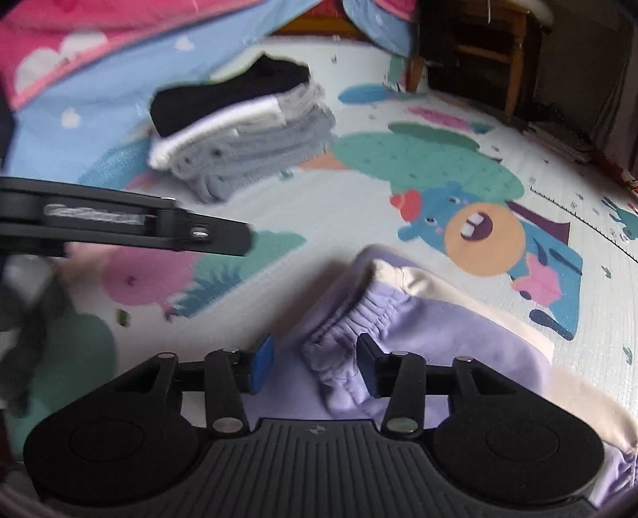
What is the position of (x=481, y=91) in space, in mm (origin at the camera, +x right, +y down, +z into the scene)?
(673, -719, 897)

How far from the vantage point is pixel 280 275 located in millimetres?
273

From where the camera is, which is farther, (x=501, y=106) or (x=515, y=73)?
(x=501, y=106)

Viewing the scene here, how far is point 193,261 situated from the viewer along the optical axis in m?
0.29

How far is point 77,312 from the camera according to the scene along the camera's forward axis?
0.24 meters

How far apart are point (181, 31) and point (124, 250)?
1.314 feet

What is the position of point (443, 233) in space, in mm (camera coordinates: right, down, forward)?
(147, -42, 314)

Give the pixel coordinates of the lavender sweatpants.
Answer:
(439, 339)

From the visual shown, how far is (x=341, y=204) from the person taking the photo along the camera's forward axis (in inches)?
14.00

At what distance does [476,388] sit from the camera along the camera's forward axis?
0.07m

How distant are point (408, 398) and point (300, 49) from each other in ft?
2.39

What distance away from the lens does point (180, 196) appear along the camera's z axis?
0.38 meters

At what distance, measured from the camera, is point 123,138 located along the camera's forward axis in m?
0.40

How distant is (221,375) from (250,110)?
0.36 meters

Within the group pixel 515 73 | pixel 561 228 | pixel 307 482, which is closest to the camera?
pixel 307 482

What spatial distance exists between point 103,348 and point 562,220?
0.62 meters

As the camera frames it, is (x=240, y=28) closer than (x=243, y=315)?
No

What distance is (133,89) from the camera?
1.184 feet

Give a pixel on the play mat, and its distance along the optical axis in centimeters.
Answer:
[279,247], 30.2 centimeters
